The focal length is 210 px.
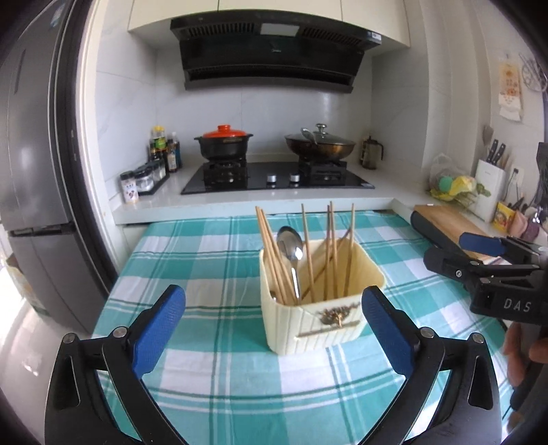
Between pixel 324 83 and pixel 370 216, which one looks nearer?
pixel 370 216

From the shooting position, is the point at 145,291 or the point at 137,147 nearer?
the point at 145,291

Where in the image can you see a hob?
(277, 176)

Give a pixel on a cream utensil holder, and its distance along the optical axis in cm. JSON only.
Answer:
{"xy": [320, 313], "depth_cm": 23.1}

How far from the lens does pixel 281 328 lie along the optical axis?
241 millimetres

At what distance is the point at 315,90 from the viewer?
0.987 m

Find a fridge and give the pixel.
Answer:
[38, 191]

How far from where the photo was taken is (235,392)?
0.222m

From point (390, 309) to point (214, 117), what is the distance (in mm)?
1165

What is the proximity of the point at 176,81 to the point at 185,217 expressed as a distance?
0.825m

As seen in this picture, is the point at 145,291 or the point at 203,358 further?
the point at 145,291

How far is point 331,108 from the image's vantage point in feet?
3.435

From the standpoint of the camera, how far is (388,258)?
48.2 cm

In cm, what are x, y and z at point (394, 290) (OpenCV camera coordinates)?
(26.4, 13.8, 38.7)

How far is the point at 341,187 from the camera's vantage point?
2.511 feet

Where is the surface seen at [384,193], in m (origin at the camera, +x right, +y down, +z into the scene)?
(0.438, -0.130, 0.739)

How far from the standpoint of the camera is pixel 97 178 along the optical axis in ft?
1.582

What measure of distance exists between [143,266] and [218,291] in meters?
0.216

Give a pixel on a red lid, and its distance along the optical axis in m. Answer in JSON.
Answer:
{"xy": [224, 133], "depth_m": 0.776}

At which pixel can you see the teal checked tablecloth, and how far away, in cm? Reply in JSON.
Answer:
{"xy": [212, 260], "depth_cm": 48.0}

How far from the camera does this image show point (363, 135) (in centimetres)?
113.7

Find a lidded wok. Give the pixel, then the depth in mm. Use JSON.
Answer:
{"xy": [320, 143], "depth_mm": 750}

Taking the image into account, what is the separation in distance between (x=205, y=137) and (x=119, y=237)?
1.654 ft
